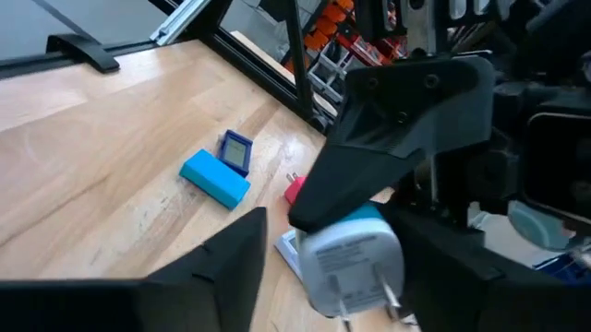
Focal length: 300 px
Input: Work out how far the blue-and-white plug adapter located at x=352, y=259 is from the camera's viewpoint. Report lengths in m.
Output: 0.085 m.
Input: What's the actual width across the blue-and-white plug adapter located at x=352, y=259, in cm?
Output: 3.0 cm.
